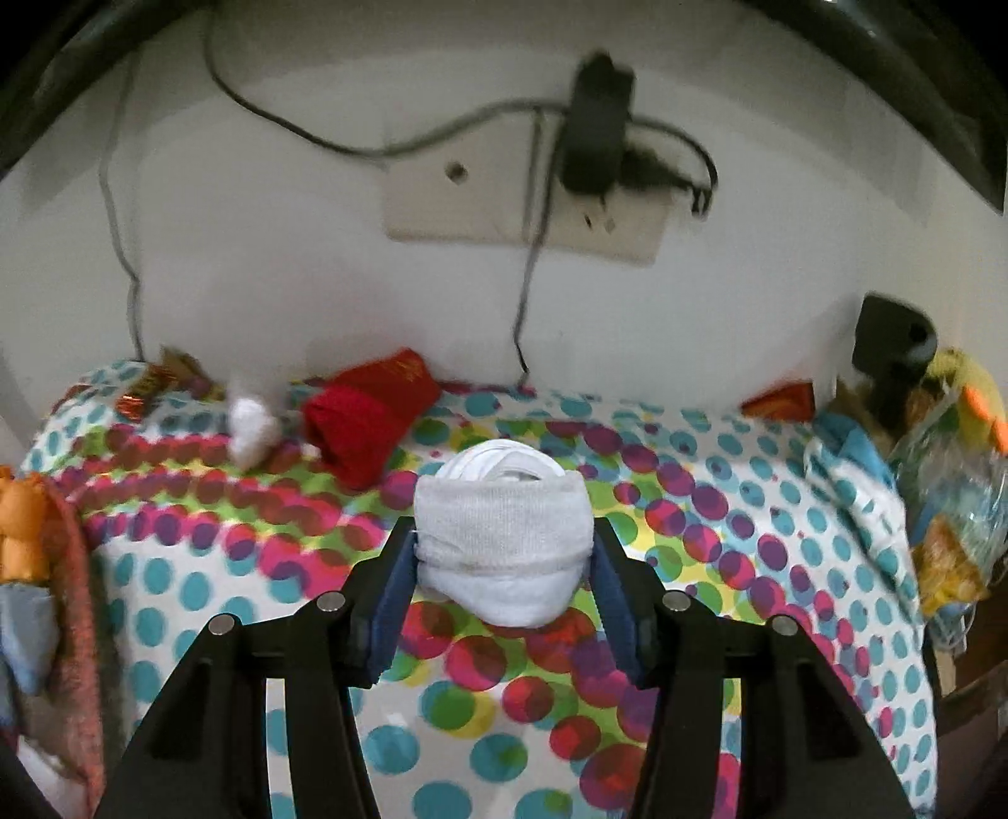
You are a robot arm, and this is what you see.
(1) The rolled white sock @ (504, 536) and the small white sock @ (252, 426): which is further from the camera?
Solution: The small white sock is farther.
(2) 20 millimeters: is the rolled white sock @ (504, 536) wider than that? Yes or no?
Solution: Yes
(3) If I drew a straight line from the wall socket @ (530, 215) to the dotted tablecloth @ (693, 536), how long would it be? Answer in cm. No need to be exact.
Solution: I get 22 centimeters.
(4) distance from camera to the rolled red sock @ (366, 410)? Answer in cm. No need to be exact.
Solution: Close to 21 centimeters.
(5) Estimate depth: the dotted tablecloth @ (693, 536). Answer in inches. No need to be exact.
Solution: 8 inches from the camera.
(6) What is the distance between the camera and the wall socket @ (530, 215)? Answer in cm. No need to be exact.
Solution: About 20 centimeters from the camera.
